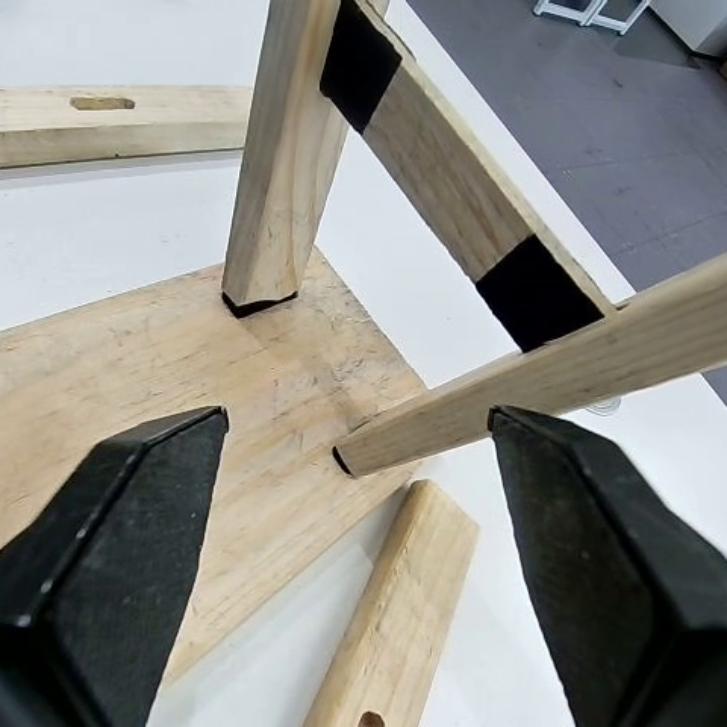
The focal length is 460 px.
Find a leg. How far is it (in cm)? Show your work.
Location: (296, 129)
Edges: (244, 150), (335, 165)
Span in pixels = sqrt((335 - 244)**2 + (165 - 150)**2) = 92 px
True span ~ 3.3 cm
Depth = focal length * true span / span in pixels = 460 * 3.3 / 92 = 16.5 cm
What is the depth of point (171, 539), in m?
0.077
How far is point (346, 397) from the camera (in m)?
0.209
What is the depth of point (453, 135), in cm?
12.0
